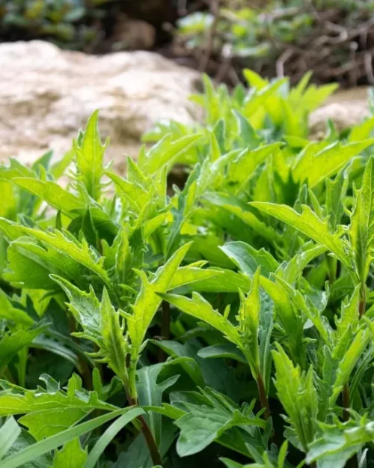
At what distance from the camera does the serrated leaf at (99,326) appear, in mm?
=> 480 millimeters
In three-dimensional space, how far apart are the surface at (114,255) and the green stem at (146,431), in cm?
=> 12.1 centimeters
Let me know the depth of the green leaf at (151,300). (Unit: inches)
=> 19.0 inches
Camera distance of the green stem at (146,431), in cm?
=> 49.4 centimeters
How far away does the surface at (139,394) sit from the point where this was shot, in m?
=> 0.510 meters
